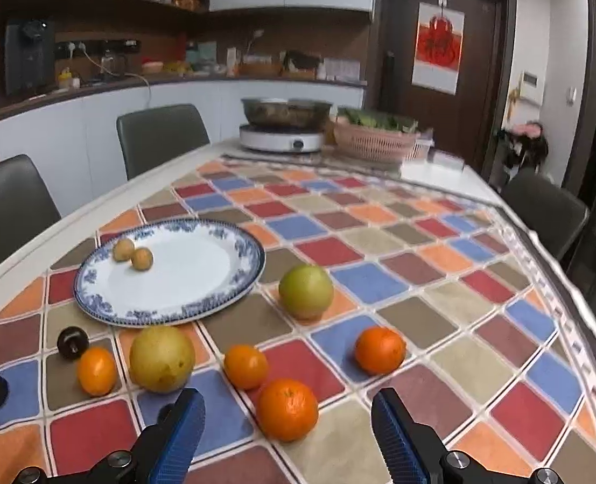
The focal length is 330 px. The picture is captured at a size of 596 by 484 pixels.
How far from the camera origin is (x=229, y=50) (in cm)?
190.8

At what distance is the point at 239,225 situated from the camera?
18.39 inches

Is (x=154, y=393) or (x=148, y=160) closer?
(x=154, y=393)

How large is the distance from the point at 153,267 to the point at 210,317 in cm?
11.3

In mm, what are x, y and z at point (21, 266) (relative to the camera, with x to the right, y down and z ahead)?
(-384, 12, 346)

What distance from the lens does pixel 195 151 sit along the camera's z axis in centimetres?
90.4

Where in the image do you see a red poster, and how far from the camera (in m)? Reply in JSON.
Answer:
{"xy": [440, 45], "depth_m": 1.940}

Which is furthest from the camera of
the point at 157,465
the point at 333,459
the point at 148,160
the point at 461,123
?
the point at 461,123

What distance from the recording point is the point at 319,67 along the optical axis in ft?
6.55

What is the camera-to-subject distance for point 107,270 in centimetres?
33.8

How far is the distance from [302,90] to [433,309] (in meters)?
1.88

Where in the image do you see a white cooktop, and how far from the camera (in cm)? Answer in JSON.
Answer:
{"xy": [284, 142], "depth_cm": 84.4}

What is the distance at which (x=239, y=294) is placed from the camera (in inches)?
11.71

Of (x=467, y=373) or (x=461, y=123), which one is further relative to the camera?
(x=461, y=123)

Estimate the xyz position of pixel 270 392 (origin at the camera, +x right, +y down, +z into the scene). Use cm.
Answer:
(-1.7, 9.1, 18.7)

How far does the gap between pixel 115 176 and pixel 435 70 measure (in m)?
2.15

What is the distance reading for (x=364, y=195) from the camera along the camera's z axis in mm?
630

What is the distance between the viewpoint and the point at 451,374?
247mm

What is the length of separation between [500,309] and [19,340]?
0.53m
